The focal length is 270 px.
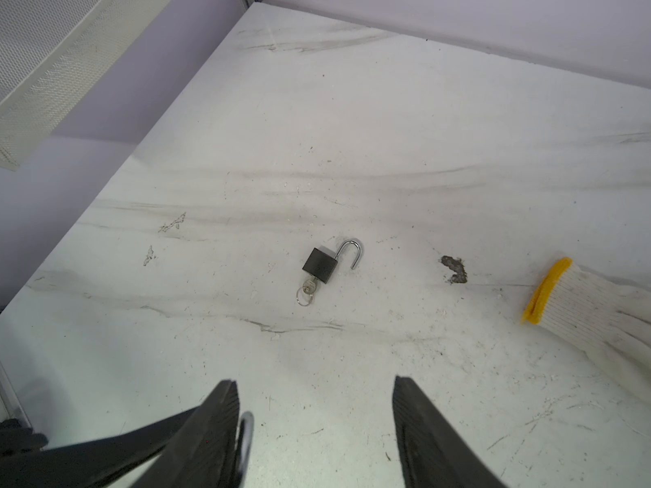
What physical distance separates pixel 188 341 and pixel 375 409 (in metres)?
0.224

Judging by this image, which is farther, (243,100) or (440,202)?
(243,100)

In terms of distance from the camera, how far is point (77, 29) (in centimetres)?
25.9

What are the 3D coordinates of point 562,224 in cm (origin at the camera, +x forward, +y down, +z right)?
(28.6, -1.9, 23.7)

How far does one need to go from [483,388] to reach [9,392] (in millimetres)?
584

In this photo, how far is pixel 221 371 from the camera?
0.308 meters

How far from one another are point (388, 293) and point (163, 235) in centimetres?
32.0

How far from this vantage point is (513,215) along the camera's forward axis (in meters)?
0.298

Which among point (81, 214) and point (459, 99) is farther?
point (81, 214)

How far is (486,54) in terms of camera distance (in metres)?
0.370

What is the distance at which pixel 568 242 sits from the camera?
0.281 metres

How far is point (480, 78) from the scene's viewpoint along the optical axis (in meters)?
0.359

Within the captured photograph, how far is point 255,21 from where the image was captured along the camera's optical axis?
499mm

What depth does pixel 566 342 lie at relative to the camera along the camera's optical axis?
0.256 meters

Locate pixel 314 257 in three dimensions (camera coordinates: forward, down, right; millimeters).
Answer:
(317, 14, -14)

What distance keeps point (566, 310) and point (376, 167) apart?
230 millimetres

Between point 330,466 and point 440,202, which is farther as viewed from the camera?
point 440,202

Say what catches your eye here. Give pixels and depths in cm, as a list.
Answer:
- white glove (619, 325): 24.3 cm
